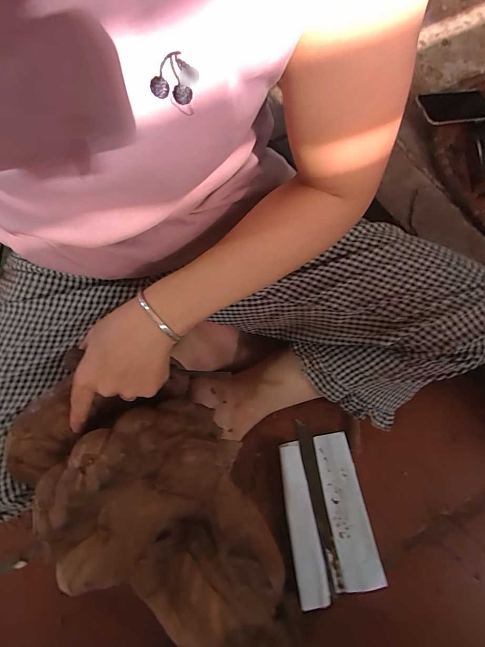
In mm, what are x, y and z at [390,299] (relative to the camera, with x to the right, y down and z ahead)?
(168, -27, 370)

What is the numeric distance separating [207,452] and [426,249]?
333 millimetres

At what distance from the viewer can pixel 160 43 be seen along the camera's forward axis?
14.1 cm

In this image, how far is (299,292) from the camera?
1.281 ft

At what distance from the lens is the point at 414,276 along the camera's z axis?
366mm

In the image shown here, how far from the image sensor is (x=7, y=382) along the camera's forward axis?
376 mm

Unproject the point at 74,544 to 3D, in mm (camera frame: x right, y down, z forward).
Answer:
(-160, 211, 309)

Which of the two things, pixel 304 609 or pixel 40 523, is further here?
pixel 304 609

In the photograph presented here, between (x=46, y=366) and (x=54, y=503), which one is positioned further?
(x=46, y=366)

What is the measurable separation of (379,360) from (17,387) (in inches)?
17.18

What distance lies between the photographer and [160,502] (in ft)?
1.05

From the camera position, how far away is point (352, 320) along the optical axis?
0.39 metres

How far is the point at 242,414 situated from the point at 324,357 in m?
0.14

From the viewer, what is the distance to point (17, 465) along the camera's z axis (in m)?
0.34

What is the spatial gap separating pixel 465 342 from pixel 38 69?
0.43 m

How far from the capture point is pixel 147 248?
317 millimetres

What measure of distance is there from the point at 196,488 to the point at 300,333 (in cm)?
22.7

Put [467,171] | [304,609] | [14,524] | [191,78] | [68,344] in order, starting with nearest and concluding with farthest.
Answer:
[191,78] < [68,344] < [304,609] < [14,524] < [467,171]

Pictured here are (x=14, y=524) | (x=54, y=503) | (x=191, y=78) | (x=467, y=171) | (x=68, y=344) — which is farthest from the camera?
(x=467, y=171)

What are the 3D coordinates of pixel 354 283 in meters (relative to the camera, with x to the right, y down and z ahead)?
(0.129, -0.047, 0.375)

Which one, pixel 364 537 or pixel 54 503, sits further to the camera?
pixel 364 537

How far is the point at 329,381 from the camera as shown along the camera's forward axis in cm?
42.9

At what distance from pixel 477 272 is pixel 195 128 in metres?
0.36
